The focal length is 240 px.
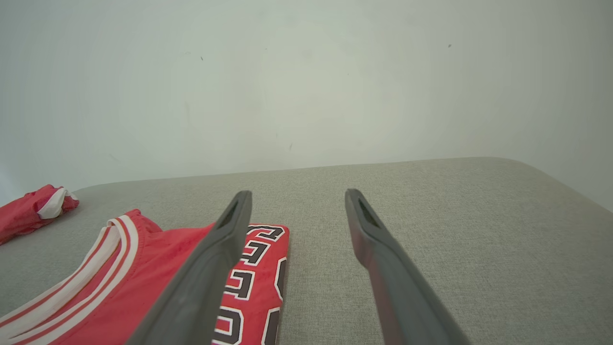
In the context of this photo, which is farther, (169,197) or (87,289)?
(169,197)

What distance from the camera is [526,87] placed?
0.514 meters

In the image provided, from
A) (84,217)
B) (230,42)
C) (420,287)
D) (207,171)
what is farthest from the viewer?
(207,171)

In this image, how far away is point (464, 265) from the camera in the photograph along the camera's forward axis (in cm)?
22.8

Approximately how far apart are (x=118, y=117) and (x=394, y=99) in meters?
0.774

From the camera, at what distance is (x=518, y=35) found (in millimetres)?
476

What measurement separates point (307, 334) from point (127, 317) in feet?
0.474

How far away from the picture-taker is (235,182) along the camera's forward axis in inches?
18.00

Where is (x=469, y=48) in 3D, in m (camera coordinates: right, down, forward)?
(0.354, -0.309, 0.500)

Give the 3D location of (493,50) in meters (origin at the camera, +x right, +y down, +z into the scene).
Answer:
(0.408, -0.305, 0.495)

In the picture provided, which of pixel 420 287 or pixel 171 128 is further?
pixel 171 128

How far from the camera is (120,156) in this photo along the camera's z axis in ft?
2.416

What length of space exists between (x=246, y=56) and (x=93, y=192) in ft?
1.566

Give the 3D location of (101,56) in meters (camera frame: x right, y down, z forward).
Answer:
(-0.551, -0.359, 0.608)

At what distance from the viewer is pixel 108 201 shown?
0.454 metres

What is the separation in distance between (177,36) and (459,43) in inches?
25.69

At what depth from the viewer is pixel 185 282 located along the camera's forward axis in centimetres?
6.4

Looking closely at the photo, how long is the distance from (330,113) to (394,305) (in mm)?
578

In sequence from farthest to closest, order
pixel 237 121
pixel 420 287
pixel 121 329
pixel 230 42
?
1. pixel 237 121
2. pixel 230 42
3. pixel 121 329
4. pixel 420 287

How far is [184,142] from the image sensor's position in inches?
26.93

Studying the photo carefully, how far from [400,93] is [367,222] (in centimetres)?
55.7

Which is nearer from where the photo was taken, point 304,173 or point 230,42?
point 304,173

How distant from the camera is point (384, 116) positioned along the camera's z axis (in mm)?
583
